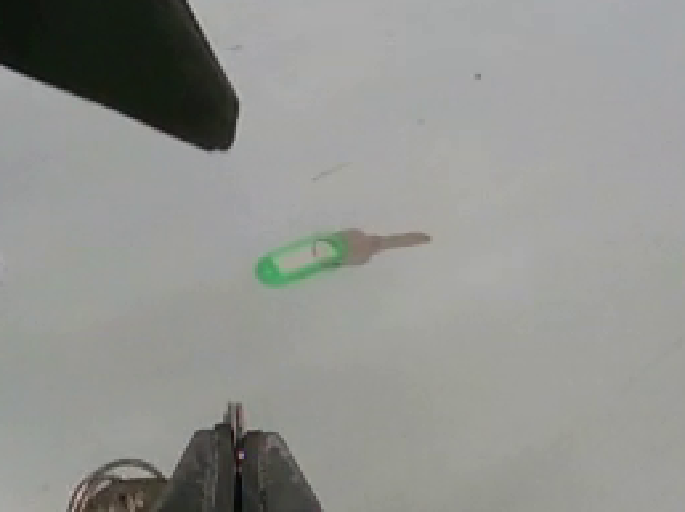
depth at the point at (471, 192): 587 mm
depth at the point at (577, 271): 542 mm
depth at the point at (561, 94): 647 mm
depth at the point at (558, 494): 447 mm
